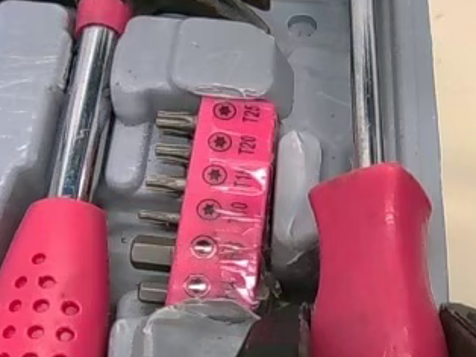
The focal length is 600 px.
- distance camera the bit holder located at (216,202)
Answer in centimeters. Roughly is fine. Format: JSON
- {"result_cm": 12}
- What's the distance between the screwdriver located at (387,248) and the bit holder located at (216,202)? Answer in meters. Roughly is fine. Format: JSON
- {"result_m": 0.04}
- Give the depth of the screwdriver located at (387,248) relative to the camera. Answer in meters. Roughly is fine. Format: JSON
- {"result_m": 0.09}
